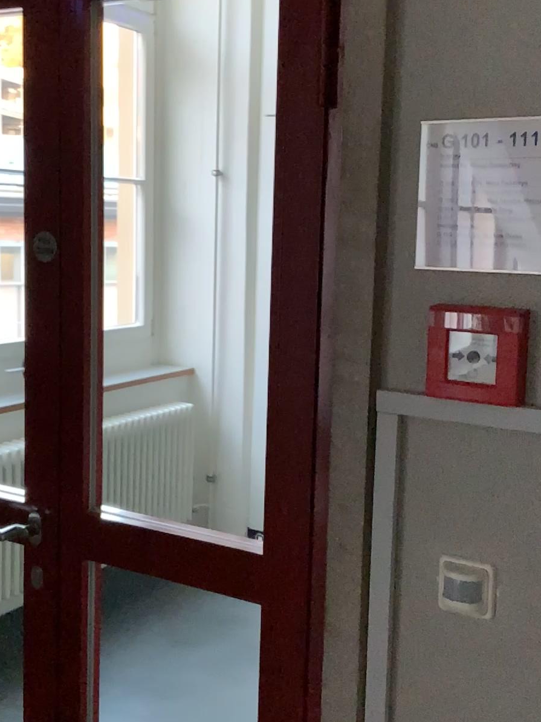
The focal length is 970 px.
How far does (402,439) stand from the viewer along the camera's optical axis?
1.47 m

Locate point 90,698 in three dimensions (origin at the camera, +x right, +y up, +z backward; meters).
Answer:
(-0.36, -0.67, -1.94)

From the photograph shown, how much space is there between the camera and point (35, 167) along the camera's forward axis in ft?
5.95

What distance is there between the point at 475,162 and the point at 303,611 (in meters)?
0.79

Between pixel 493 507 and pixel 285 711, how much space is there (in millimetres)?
573

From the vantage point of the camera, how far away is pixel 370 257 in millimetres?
1414

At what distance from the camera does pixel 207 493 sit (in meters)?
4.91

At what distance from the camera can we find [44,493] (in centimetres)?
192

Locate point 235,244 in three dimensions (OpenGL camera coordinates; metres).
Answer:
(-0.17, 0.58, -4.76)

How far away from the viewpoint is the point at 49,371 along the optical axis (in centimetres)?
189

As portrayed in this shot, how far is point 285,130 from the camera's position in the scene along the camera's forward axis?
1.54 metres

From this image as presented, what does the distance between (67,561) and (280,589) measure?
1.56ft

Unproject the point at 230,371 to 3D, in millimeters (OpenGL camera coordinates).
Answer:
(-200, -51, -4865)

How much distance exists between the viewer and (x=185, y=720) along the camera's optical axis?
3222mm

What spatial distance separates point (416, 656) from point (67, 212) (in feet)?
3.26

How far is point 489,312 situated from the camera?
135cm

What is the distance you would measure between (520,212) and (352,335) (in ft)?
0.97
